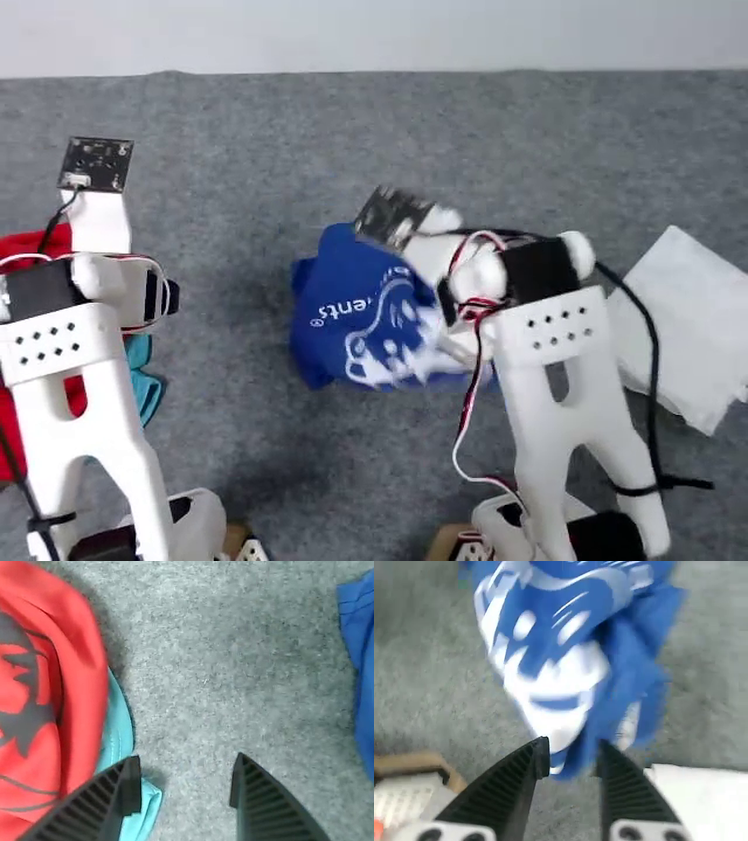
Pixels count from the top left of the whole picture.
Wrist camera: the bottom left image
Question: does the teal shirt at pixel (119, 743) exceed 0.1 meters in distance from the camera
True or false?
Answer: True

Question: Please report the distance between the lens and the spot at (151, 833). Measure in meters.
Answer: Approximately 0.246 meters

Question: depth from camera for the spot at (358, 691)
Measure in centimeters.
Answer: Approximately 23.5 centimeters

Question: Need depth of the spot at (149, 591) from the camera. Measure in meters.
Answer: Approximately 0.244 meters

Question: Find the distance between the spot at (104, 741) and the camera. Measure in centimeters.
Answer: Approximately 22.8 centimeters

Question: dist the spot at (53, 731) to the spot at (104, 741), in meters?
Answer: Approximately 0.042 meters

